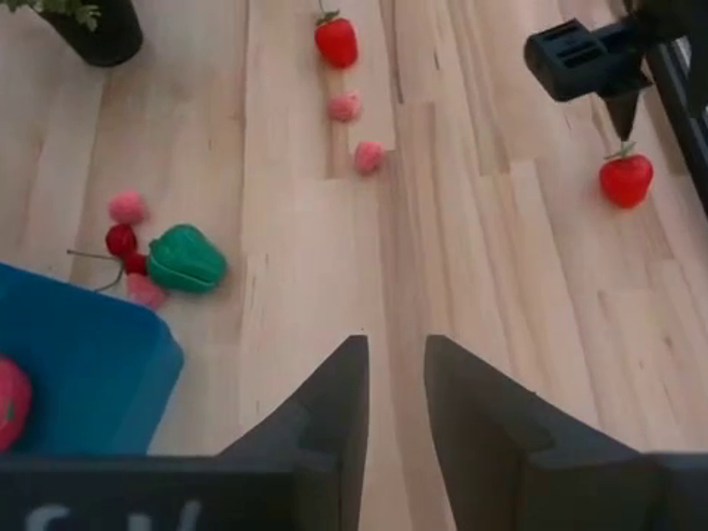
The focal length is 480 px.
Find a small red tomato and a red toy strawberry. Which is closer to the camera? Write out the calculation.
Small red tomato: at (337, 43), depth ~ 44.2 cm
Red toy strawberry: at (629, 168), depth ~ 37.9 cm
Depths: 37.9 < 44.2
Closer: red toy strawberry
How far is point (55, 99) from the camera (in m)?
0.457
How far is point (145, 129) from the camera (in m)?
0.441
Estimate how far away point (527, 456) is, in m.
0.060
